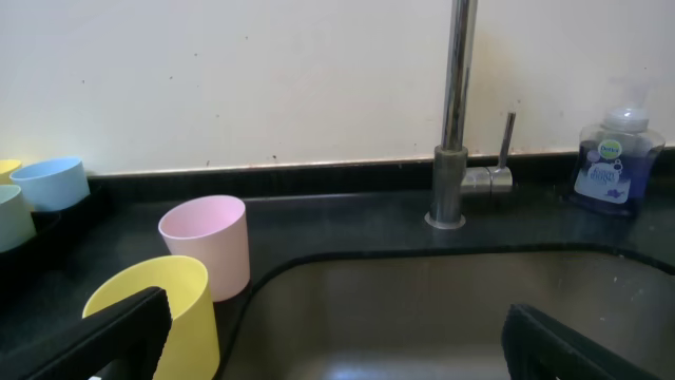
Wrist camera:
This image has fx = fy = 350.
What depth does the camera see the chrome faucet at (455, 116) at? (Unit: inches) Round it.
14 inches.
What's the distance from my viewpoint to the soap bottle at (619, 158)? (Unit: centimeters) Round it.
36 centimeters.
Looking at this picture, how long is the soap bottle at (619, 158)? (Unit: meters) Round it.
0.12 meters.
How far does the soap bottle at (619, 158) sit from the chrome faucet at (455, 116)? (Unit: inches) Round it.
7 inches.
